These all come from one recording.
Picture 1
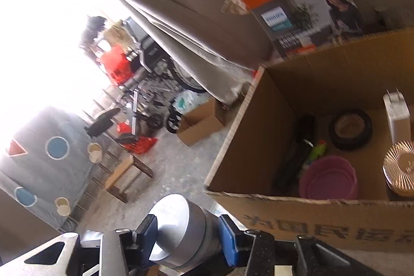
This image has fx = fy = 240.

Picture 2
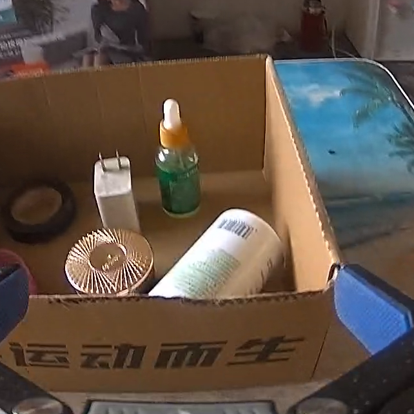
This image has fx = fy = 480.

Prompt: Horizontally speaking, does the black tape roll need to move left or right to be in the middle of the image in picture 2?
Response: right

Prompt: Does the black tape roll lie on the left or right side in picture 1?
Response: right

